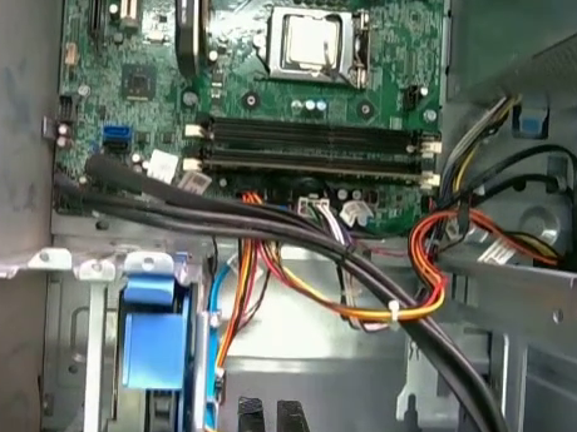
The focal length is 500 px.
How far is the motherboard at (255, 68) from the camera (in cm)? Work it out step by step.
Physical size ≈ 24.3 cm
Opposite edges: (61, 59), (441, 77)
Apparent size = √((441 - 61)² + (77 - 59)²) = 380 px
Depth = focal length × physical size / apparent size = 500 × 24.3 / 380 = 32.0 cm
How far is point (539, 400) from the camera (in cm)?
21.5
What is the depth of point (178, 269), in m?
0.177
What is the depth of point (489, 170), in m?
0.311
